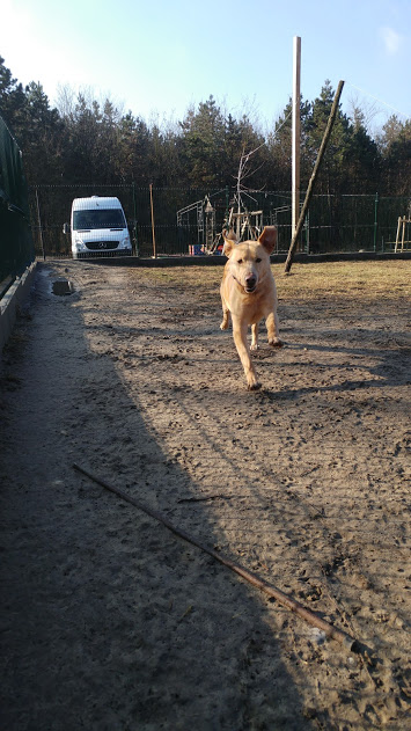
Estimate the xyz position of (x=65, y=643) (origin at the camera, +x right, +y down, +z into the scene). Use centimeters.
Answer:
(-47, 93, 162)

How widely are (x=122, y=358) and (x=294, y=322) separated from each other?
2.87 m

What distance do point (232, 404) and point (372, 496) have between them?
1556 mm

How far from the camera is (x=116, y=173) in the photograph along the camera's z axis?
30281mm

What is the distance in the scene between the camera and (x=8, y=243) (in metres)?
8.01

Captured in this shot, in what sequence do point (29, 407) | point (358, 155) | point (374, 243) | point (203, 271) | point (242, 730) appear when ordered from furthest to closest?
point (358, 155) → point (374, 243) → point (203, 271) → point (29, 407) → point (242, 730)

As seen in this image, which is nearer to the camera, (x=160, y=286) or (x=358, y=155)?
(x=160, y=286)

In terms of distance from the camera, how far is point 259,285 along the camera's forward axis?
429 centimetres

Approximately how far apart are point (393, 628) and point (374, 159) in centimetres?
3754

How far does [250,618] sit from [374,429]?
2014 mm

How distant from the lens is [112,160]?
30.5 metres

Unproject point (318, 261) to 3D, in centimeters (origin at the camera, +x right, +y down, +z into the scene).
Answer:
(476, -437, 2025)

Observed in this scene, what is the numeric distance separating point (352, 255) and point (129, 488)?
2066cm

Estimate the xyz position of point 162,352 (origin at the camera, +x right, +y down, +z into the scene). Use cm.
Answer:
(-50, -15, 559)

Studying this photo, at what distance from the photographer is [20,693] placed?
4.76ft

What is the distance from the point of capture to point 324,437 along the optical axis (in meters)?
3.27

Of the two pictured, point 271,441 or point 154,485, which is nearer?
point 154,485

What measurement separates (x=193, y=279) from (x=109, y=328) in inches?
271

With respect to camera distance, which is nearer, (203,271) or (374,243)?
(203,271)

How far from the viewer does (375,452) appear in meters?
3.04

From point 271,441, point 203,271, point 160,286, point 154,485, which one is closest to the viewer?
point 154,485

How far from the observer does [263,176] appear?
3128cm

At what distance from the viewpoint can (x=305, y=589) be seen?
73.2 inches
